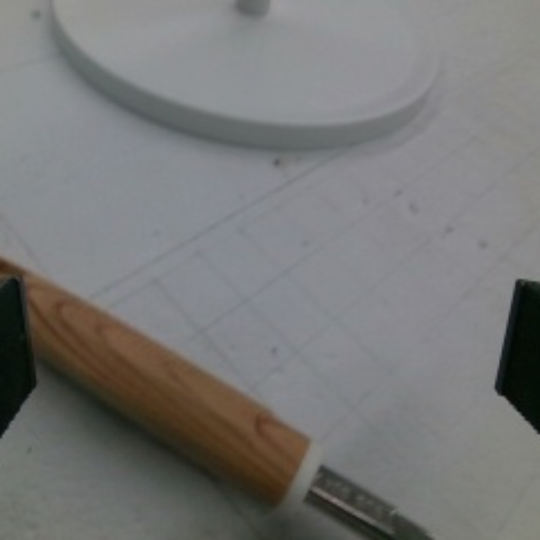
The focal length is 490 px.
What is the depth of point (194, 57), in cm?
22.7
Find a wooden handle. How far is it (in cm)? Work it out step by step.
Pixel: (187, 408)
Endpoints: (95, 392), (134, 329)
Size in the image = sqrt((134 - 95)^2 + (392 - 329)^2) = 74 px
Actual size ≈ 1.9 cm
Depth = focal length * actual size / size in the image = 490 * 1.9 / 74 = 12.6 cm
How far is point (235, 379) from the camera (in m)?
0.144
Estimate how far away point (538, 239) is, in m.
0.201
